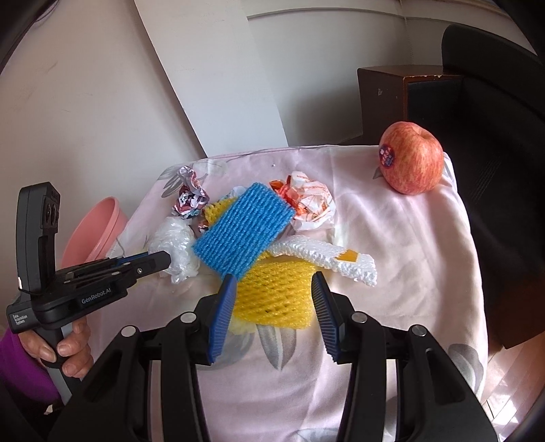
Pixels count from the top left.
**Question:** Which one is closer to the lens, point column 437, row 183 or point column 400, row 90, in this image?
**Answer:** Point column 437, row 183.

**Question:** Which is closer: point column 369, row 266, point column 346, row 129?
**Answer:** Point column 369, row 266.

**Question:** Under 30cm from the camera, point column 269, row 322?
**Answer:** Yes.

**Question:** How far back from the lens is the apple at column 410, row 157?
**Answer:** Around 16.6cm.

